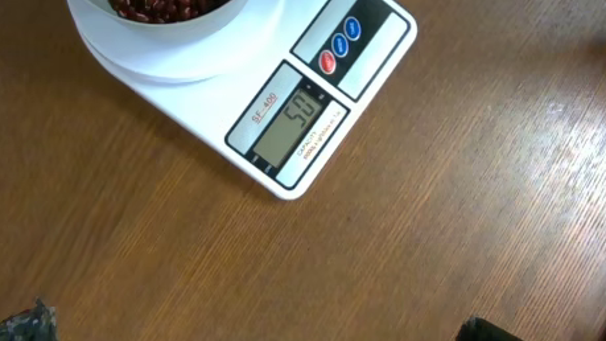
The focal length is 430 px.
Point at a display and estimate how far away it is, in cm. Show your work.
Location: (301, 111)
Endpoints: (264, 159), (312, 97)
Size in pixels = √((312 − 264)² + (159 − 97)²) = 78 px
True size ≈ 5.3 cm
Distance = focal length × true size / size in pixels = 430 × 5.3 / 78 = 29.2 cm
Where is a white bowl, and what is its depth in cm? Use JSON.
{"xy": [196, 32], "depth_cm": 24.6}
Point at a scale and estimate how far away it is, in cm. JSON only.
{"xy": [268, 86], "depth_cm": 28.0}
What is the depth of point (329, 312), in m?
0.286
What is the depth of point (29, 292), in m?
0.288
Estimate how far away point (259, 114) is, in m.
0.279
